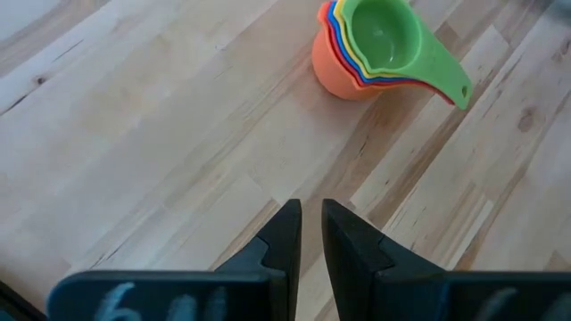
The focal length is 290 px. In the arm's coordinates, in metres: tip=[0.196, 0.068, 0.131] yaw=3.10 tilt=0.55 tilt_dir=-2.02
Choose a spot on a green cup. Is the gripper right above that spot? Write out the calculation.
Green cup: at (397, 48)
Going straight down, the gripper lands at: (259, 209)
Gap right in the picture ~ 0.107 m
Gap up in the picture ~ 0.134 m
Picture right, in the arm's axes = (cos(yaw), sin(yaw)) = (cos(3.10), sin(3.10)) = (-0.999, 0.042)
Picture up, in the arm's axes = (-sin(yaw), cos(yaw)) = (-0.042, -0.999)
Move = gap right * picture right + gap up * picture up = 0.107 * (-0.999, 0.042) + 0.134 * (-0.042, -0.999) = (-0.113, -0.129) m
Goal = tip + move = (0.196, 0.068) + (-0.113, -0.129) = (0.083, -0.061) m
Length of the move = sqrt((-0.113)**2 + (-0.129)**2) = 0.171 m
Lined up (within 0.02 m)? 0.171 >= 0.02, so no
